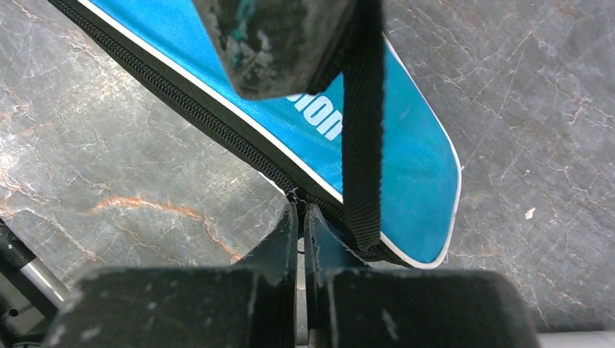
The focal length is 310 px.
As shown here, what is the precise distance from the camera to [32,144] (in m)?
0.211

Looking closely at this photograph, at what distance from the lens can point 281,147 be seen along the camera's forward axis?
141 millimetres

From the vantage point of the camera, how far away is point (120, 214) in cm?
22.4

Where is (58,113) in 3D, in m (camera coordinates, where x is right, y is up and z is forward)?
(-0.166, 0.041, 0.208)

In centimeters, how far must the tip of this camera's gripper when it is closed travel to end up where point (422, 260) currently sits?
6.4

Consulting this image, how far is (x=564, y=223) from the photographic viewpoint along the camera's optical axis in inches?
9.96

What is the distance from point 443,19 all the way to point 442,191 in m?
0.129

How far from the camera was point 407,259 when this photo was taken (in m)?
0.147

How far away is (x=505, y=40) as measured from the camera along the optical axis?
0.728ft

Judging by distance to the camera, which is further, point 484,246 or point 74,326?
point 484,246

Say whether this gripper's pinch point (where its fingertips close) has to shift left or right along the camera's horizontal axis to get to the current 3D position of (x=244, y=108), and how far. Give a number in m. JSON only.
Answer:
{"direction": "left", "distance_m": 0.026}

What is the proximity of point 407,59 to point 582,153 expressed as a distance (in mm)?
159

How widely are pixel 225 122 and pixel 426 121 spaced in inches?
4.31

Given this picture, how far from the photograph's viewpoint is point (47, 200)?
0.219 m

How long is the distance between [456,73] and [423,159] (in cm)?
9.7

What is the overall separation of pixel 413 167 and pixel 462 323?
0.457ft

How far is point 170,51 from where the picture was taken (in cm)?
14.0

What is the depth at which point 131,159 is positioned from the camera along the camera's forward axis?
21.8 centimetres

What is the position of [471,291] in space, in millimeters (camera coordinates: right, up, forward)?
(17, -12, 33)

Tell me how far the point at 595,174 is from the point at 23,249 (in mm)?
437

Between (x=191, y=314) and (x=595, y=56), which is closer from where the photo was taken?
(x=191, y=314)

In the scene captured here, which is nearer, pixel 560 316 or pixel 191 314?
pixel 191 314

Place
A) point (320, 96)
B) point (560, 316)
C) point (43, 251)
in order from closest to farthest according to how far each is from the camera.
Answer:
1. point (320, 96)
2. point (43, 251)
3. point (560, 316)

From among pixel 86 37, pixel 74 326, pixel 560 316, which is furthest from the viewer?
pixel 560 316

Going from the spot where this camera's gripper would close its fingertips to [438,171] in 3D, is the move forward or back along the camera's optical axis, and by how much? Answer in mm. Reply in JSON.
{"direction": "forward", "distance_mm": 20}

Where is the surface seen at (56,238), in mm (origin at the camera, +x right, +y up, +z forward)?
(-180, -46, 224)

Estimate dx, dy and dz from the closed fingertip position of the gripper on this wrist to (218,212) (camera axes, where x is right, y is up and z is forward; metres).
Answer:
(-0.062, -0.010, 0.080)
